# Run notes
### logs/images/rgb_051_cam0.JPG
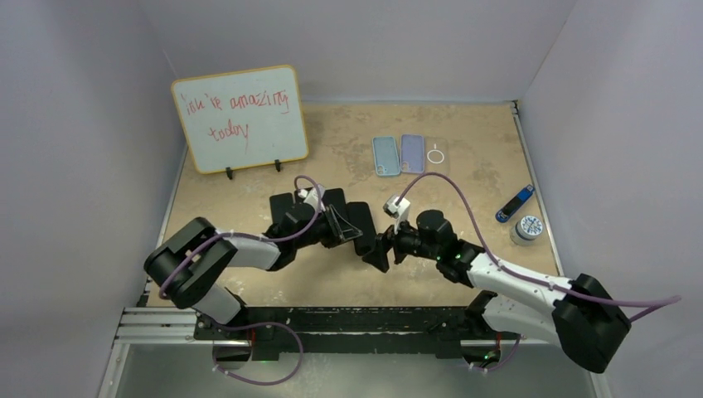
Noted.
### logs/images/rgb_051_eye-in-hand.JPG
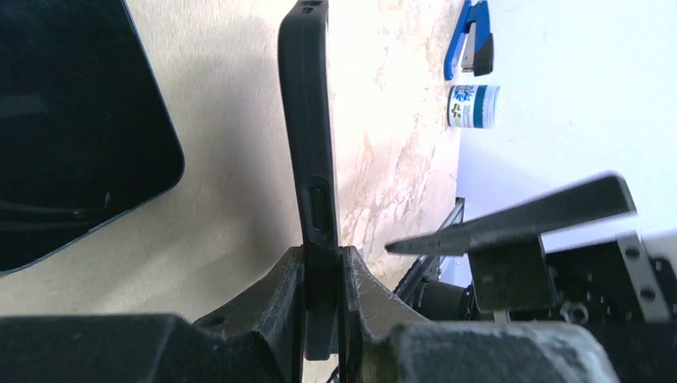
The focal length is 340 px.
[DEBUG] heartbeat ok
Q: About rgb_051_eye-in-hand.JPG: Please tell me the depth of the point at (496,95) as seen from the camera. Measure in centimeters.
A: 49.0 cm
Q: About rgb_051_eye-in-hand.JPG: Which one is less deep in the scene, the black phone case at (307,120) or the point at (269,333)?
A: the point at (269,333)
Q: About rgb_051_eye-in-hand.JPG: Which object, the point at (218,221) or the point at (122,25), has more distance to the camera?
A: the point at (218,221)
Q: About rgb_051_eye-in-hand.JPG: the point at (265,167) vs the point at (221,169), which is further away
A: the point at (265,167)
